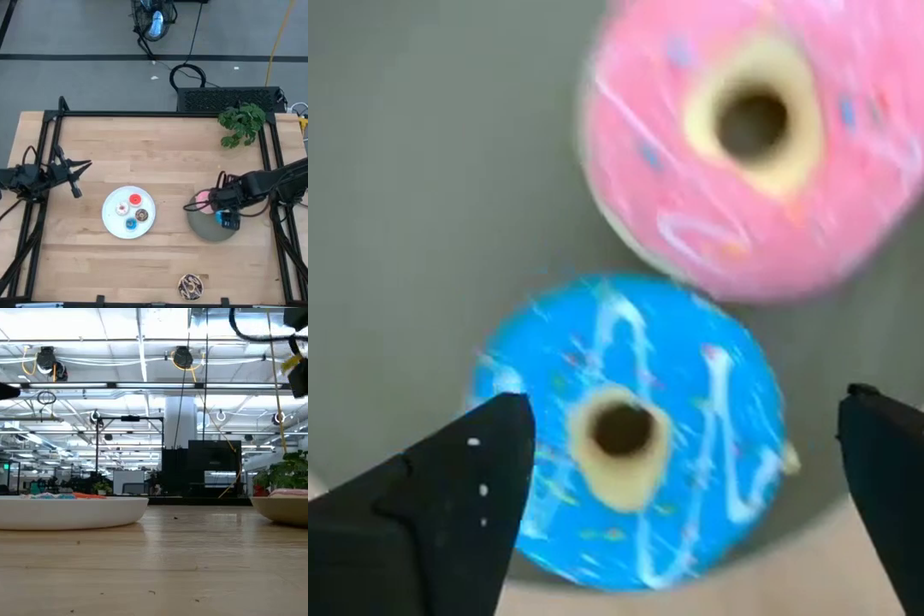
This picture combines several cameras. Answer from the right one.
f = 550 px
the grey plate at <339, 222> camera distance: 161mm.
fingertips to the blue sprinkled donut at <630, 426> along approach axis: 40mm.
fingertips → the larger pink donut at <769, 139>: 73mm.
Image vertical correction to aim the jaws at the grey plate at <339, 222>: Up.
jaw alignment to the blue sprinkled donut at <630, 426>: Left 11mm, down 31mm.
